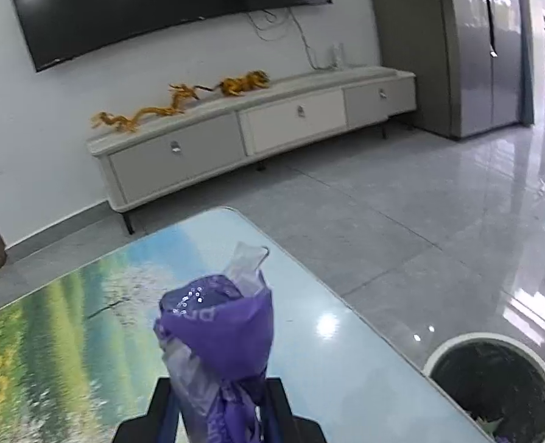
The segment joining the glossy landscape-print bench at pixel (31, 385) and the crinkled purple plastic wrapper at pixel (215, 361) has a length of 0.37 m.
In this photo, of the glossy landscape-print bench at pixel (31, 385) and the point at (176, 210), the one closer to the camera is the glossy landscape-print bench at pixel (31, 385).
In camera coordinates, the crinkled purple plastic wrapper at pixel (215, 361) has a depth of 0.09 m.
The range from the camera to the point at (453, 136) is 2.04 m.
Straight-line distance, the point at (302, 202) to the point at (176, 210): 0.58 m.
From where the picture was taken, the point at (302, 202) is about 1.59 m away.
